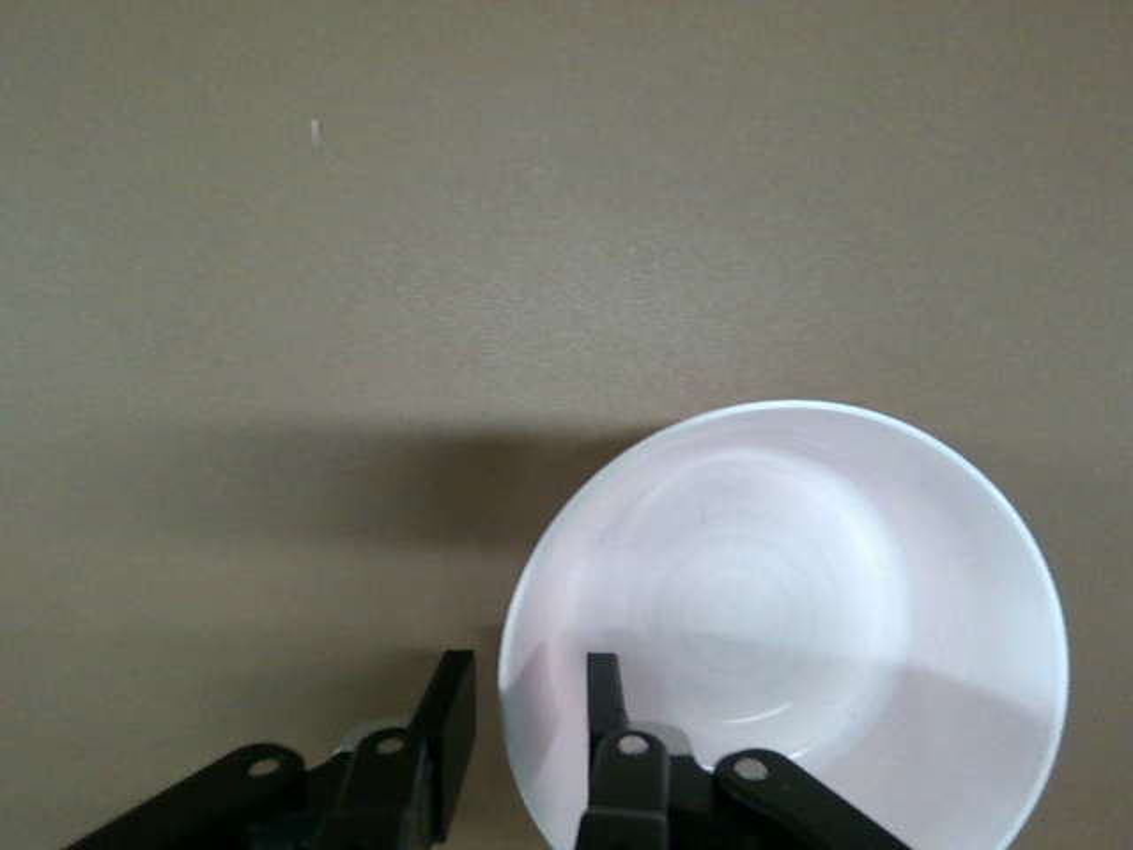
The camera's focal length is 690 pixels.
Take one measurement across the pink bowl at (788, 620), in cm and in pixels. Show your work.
Real span ≈ 11.8 cm
Opposite edges: (505, 625), (1063, 625)
Span in the image = 1063 - 505 = 558 px
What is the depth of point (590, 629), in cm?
18.4
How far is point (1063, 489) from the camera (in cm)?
18.5
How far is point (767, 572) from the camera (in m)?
0.18
